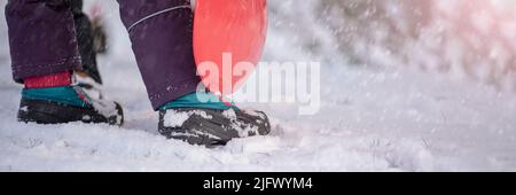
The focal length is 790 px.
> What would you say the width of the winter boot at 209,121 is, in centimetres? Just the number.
11
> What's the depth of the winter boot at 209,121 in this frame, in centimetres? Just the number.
157
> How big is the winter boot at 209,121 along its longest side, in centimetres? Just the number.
22
